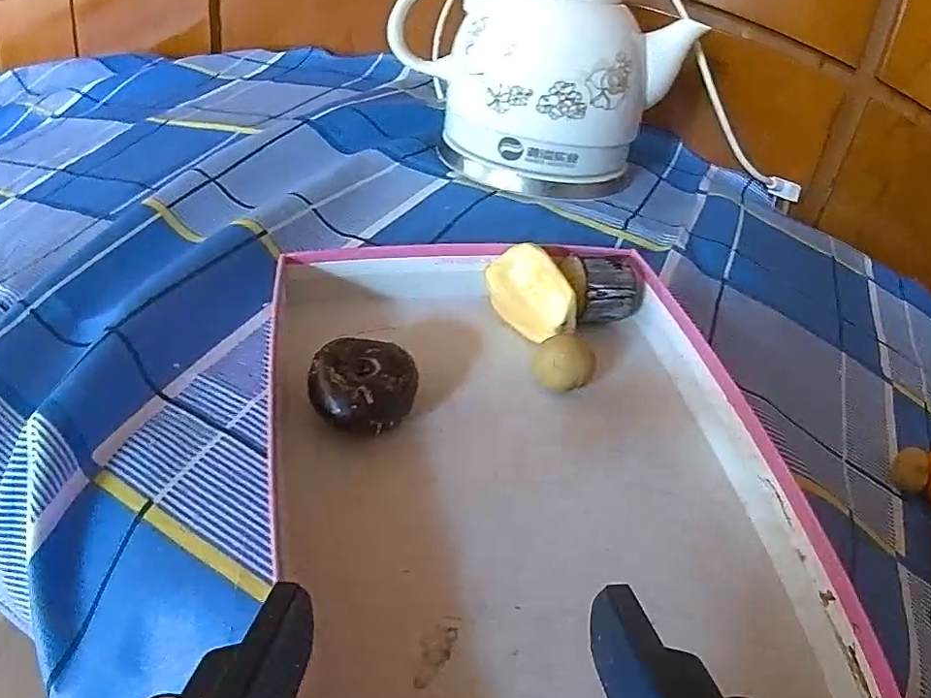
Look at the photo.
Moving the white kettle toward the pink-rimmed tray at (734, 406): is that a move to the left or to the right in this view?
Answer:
right
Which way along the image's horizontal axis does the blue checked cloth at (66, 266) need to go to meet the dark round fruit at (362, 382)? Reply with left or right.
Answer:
right
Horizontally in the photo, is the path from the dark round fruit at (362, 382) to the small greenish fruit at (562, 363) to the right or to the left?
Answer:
right
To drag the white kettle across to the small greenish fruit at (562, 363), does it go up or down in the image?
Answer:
down
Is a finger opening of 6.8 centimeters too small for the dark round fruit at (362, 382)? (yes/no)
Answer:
no
